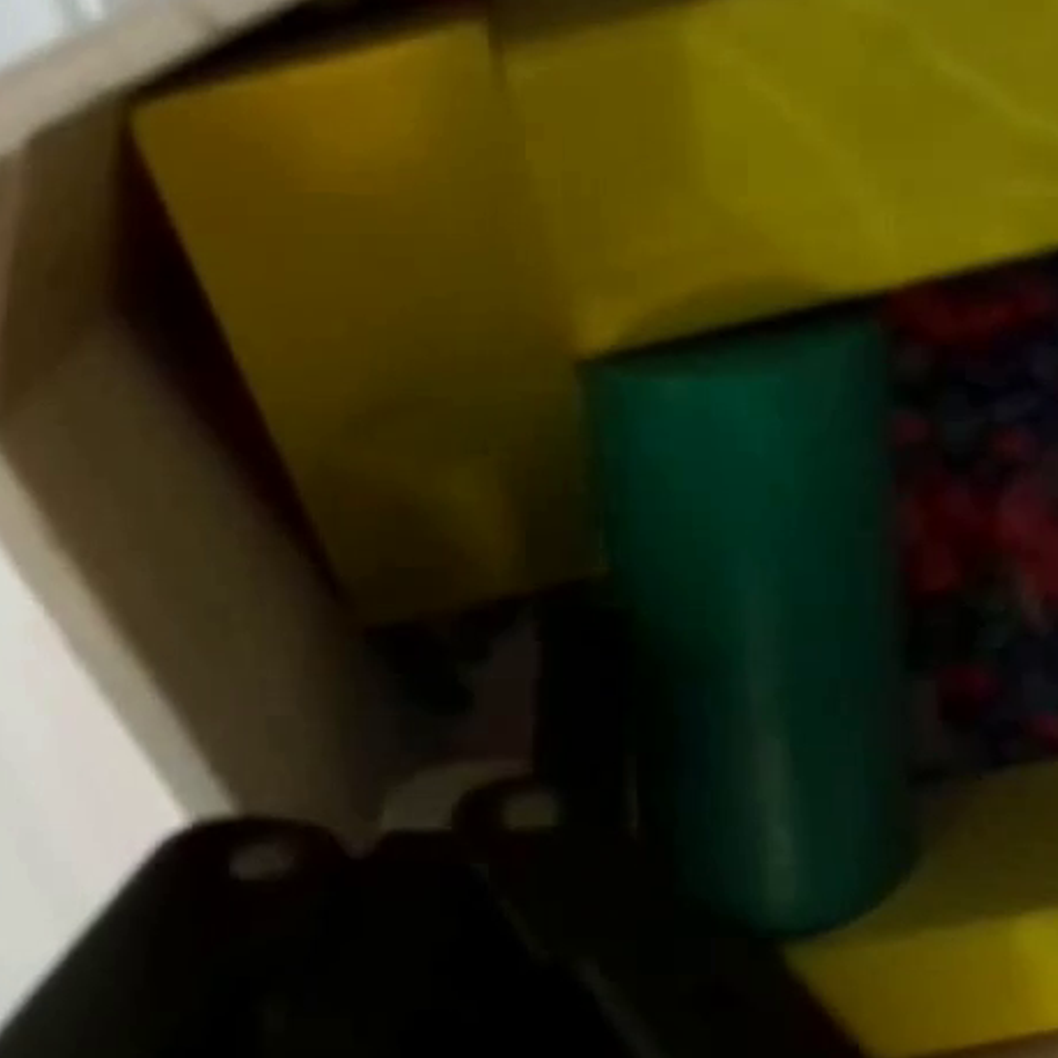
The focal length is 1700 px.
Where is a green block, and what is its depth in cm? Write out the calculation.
Pixel: (755, 642)
Edges: (633, 644), (898, 616)
Size in pixels = √((898 − 633)² + (644 − 616)²) = 266 px
Real size ≈ 2.6 cm
Depth = focal length × real size ÷ size in pixels = 1700 × 2.6 ÷ 266 = 16.6 cm
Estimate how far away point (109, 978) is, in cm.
10.6
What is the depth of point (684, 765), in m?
0.17
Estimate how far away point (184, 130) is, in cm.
13.9
